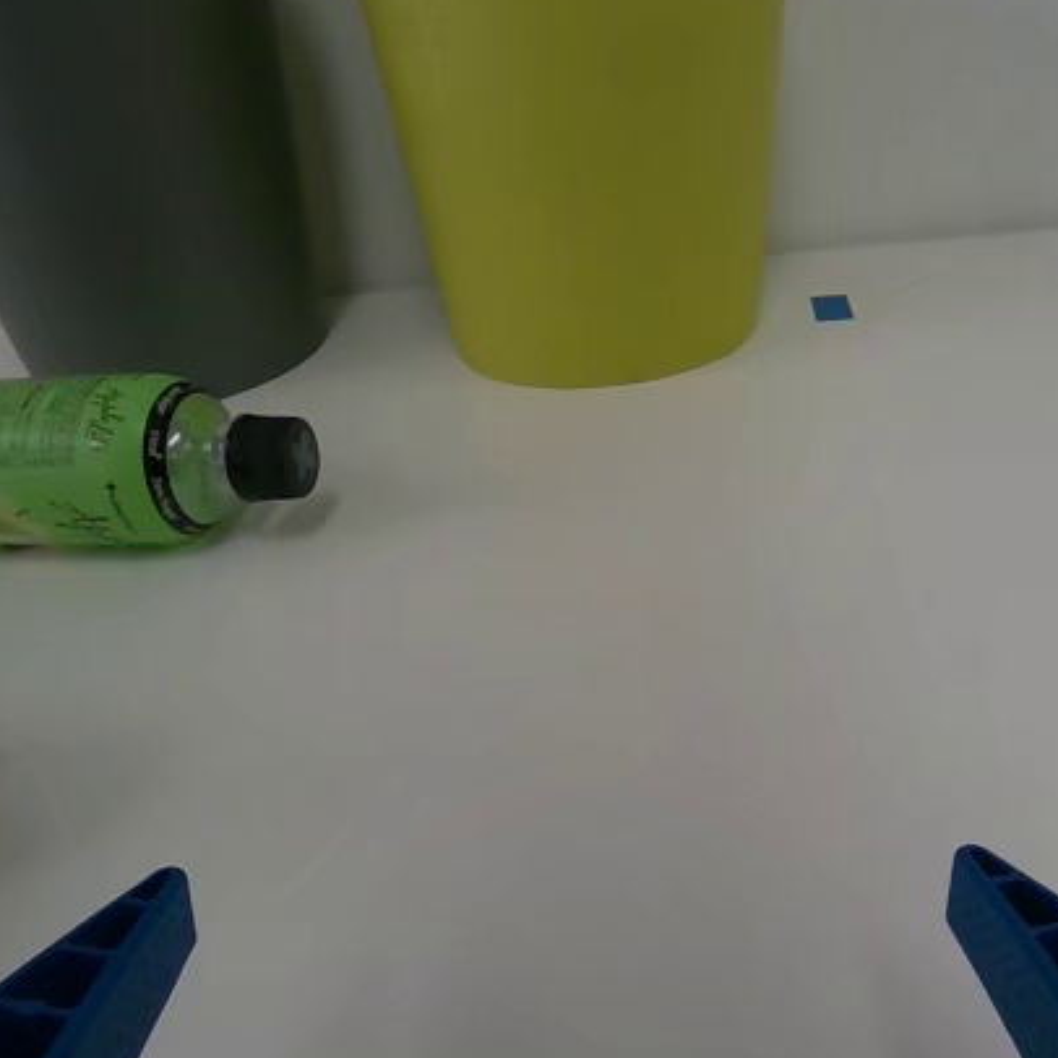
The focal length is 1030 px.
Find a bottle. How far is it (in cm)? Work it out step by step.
Pixel: (79, 467)
Endpoints: (135, 373), (135, 548)
Apparent size = 548 - 373 = 175 px
Physical size ≈ 6.4 cm
Distance = focal length · physical size / apparent size = 1030 · 6.4 / 175 = 37.7 cm
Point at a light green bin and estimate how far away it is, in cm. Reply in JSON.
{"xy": [577, 71], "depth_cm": 39.0}
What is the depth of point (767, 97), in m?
0.45
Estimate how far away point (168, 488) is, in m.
0.36
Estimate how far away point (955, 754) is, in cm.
25.6
